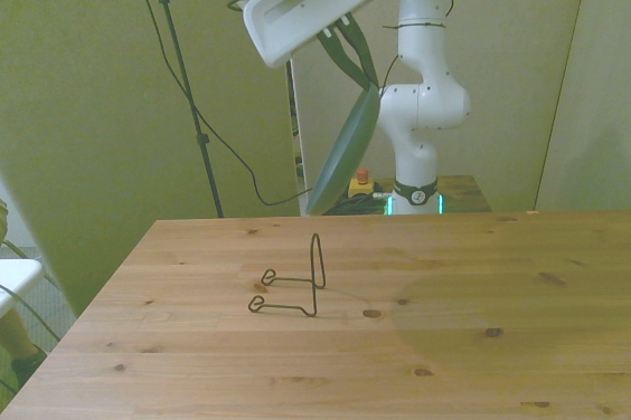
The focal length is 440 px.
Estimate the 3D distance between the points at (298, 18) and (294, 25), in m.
0.009
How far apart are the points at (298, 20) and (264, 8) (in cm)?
4.4
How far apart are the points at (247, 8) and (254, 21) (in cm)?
1.6
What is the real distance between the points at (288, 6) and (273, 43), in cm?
4.7
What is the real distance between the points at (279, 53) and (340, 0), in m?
0.099
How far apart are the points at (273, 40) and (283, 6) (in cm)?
4.3
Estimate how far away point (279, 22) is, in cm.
53.7
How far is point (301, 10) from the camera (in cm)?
53.5
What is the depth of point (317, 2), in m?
0.535
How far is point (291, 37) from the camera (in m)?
0.540
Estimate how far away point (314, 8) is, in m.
0.535
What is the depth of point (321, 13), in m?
0.537
